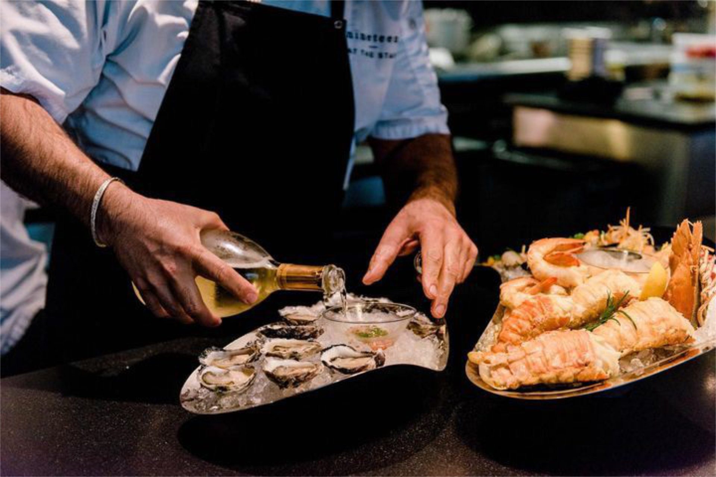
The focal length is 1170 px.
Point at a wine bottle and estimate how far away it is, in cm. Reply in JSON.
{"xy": [260, 273], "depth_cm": 124.0}
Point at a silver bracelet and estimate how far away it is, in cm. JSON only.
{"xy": [97, 207], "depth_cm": 123.8}
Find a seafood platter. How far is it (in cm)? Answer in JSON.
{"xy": [313, 352], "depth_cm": 114.0}
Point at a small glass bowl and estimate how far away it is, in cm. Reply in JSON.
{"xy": [371, 322], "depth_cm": 118.3}
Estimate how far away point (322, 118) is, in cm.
160.4
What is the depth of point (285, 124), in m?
1.565
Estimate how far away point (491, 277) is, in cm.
144.2
